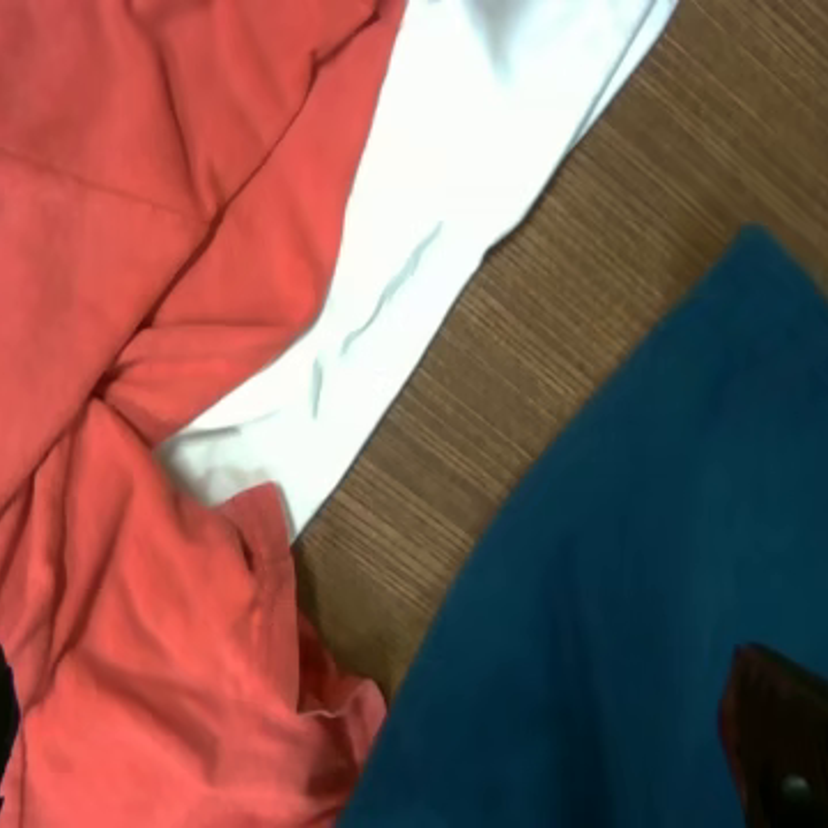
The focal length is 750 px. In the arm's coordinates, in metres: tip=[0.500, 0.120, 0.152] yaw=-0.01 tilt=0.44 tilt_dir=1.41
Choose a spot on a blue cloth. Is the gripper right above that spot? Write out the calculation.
Blue cloth: at (744, 509)
Where the gripper would land: (334, 505)
Error right in the image ≈ 0.146 m
Error up in the image ≈ -0.003 m
Image right, in the arm's axes = (cos(yaw), sin(yaw)) = (cos(-0.01), sin(-0.01)) = (1.000, -0.010)
Image up, in the arm's axes = (-sin(yaw), cos(yaw)) = (0.010, 1.000)
Move = error right × image right + error up × image up = 0.146 × (1.000, -0.010) + (-0.003) × (0.010, 1.000) = (0.146, -0.004) m
Goal = tip + move = (0.500, 0.120) + (0.146, -0.004) = (0.646, 0.116) m
Distance to move = √(0.146² + (-0.004)²) = 0.146 m
Lined up (within 0.02 m)? 0.146 ≥ 0.02, so no
